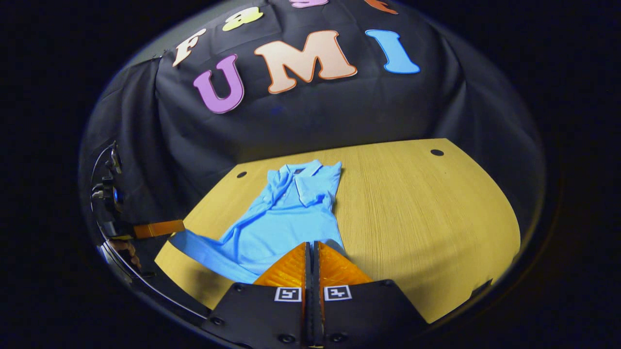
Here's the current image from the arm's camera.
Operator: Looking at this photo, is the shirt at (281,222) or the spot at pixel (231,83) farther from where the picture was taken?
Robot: The spot at pixel (231,83)
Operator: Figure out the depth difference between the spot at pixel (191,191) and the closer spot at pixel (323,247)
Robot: 74.4 cm
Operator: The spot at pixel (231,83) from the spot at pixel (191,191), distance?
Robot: 85.8 cm
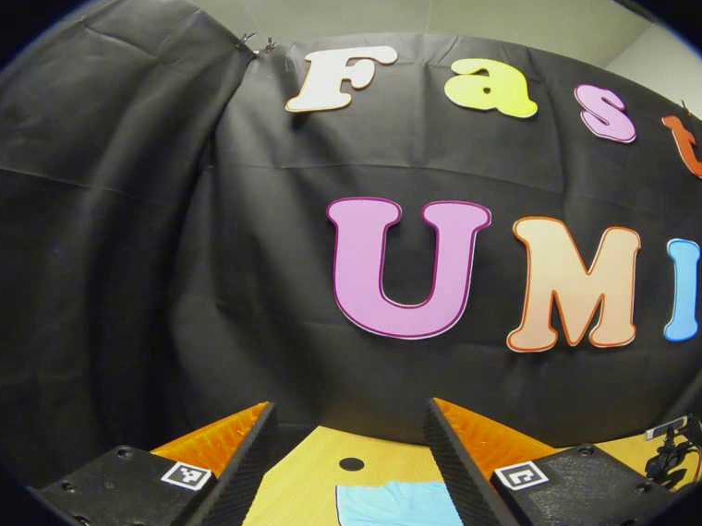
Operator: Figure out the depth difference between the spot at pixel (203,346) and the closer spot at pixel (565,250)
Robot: 17.2 cm
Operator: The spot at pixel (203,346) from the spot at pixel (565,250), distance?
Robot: 84.5 cm
